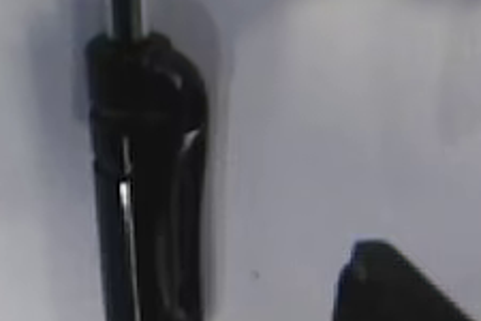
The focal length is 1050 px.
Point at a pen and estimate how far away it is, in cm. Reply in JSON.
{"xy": [152, 292], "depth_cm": 14.5}
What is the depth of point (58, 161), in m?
0.15
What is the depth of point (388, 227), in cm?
15.0
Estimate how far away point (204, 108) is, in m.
0.14
